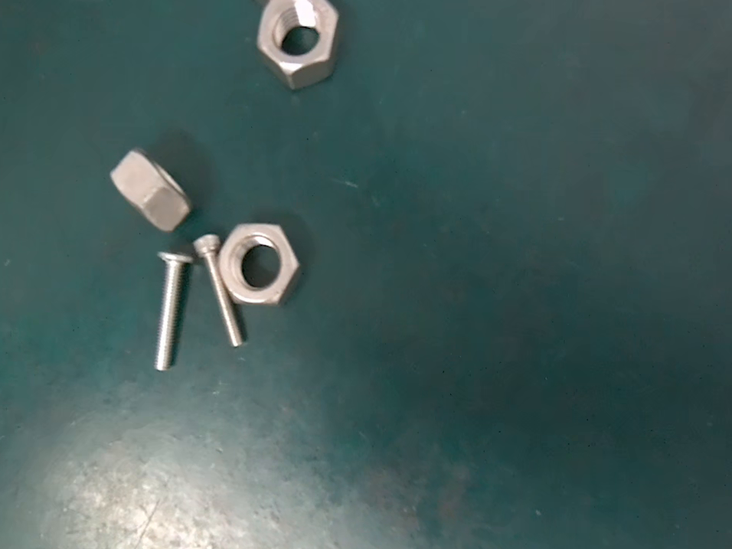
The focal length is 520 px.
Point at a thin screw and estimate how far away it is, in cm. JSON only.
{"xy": [207, 245], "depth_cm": 17.1}
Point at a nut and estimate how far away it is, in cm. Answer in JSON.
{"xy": [145, 184], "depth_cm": 15.5}
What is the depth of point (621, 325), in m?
0.164
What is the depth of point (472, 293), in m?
0.169
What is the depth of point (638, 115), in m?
0.165
